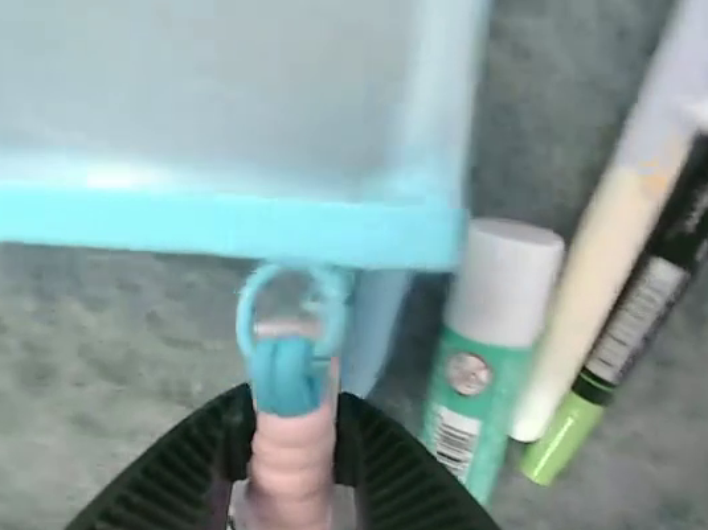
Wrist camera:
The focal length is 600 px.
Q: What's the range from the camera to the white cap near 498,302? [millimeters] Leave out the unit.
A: 139
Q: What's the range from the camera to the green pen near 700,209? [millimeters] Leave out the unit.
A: 136
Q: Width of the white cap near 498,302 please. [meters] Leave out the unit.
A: 0.021
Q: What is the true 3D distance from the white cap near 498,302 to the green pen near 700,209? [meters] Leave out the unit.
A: 0.050
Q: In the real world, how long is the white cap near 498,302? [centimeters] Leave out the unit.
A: 3.0
